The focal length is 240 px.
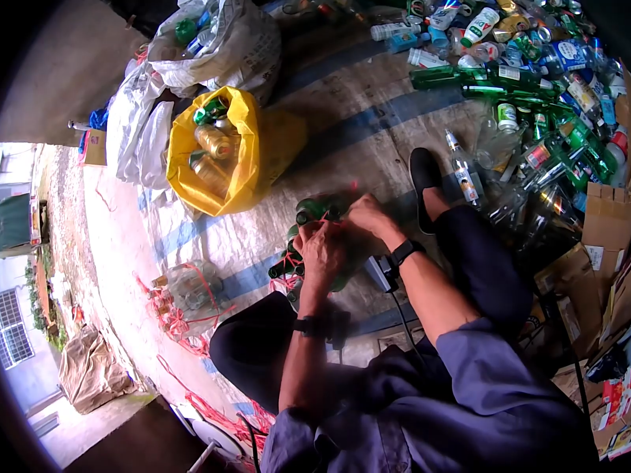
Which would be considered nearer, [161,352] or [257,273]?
[257,273]

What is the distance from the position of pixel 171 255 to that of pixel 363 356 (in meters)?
0.917

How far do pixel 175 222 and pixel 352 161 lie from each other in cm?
81.6

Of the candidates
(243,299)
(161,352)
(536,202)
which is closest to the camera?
(536,202)

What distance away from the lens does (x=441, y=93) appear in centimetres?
62.4

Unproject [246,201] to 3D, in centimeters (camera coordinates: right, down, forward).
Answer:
(-17.6, -8.8, 59.7)

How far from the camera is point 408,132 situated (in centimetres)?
66.8

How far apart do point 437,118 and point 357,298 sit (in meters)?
0.639

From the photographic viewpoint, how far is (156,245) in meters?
1.001

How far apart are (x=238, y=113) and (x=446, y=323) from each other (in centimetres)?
66.4

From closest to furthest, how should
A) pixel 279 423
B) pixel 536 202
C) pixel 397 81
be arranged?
pixel 279 423 → pixel 536 202 → pixel 397 81

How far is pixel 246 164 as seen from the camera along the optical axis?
1.891ft

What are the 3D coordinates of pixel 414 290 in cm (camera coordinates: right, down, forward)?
(14.5, 8.1, 33.4)

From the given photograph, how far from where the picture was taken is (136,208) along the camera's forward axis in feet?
3.478

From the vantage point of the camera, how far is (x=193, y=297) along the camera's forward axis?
0.768 m

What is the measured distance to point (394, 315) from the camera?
72.9 cm

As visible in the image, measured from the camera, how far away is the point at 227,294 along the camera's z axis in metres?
0.913

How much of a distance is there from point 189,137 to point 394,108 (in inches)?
26.23

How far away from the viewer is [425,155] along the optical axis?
61.1cm

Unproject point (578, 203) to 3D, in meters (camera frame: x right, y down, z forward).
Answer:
(0.800, -0.108, 0.408)

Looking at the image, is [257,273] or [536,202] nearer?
[536,202]

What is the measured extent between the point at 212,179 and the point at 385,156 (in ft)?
1.683
